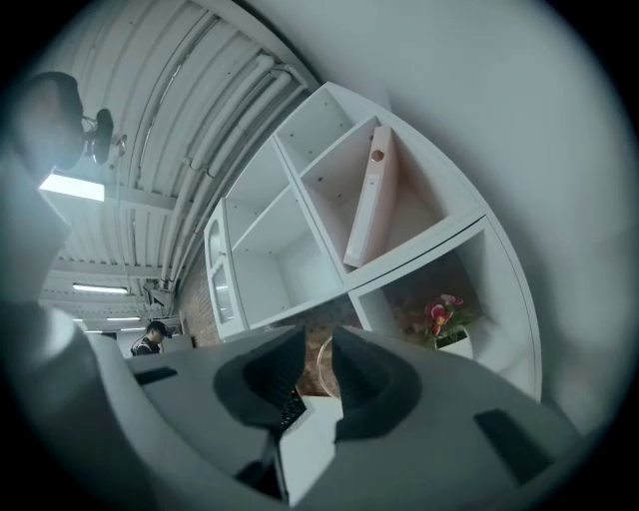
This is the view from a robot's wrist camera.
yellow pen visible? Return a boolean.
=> False
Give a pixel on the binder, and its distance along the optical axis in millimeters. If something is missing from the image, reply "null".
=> (370, 195), 275 mm
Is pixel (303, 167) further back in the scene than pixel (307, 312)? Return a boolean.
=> False
